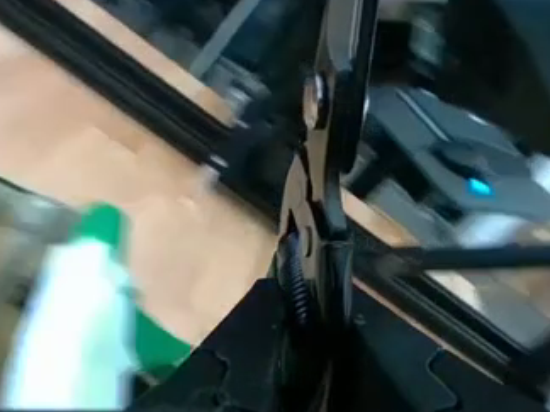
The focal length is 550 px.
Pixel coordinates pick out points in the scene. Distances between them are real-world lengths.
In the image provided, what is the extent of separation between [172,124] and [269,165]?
0.10 m

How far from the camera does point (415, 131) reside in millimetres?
888

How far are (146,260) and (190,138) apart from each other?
177mm

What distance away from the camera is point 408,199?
2.842ft

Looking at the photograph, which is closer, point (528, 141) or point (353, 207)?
point (528, 141)

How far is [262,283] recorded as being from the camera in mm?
103

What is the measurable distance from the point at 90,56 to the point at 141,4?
2730 millimetres

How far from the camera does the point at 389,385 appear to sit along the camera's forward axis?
0.220 ft

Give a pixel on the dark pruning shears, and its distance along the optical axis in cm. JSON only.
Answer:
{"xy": [333, 151], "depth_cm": 10.0}

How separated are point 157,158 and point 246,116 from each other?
0.16m

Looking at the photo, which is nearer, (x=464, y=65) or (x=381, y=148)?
(x=464, y=65)

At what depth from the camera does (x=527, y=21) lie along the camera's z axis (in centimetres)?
17.3

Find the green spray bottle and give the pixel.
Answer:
(68, 328)

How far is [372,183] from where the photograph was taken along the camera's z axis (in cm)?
85.8

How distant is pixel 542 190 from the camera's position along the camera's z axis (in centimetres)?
121.1

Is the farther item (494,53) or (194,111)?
(194,111)

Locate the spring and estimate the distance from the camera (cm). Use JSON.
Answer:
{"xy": [299, 285], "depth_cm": 10.0}

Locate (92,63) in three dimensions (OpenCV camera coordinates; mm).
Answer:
(-178, -139, 526)

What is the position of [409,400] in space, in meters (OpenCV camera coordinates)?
(0.015, 0.022, 0.062)

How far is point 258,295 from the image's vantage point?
0.10m
